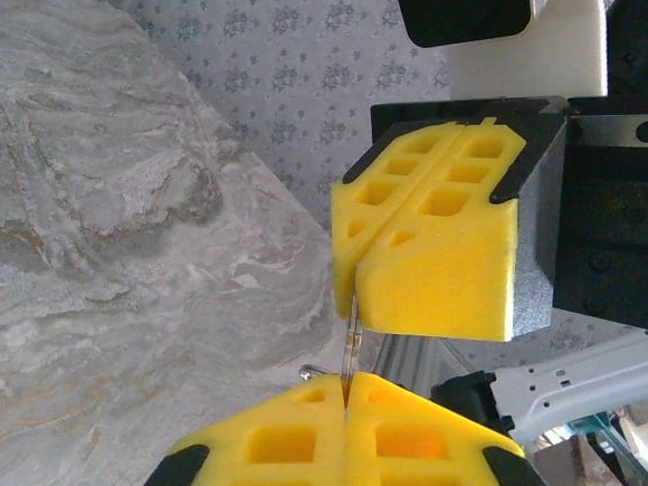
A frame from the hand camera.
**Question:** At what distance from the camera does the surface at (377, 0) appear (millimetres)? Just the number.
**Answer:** 608

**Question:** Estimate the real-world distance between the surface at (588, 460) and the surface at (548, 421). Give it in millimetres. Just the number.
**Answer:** 409

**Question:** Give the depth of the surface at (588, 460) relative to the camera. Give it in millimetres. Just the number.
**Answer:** 694

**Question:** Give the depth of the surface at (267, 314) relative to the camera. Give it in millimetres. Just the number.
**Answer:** 505

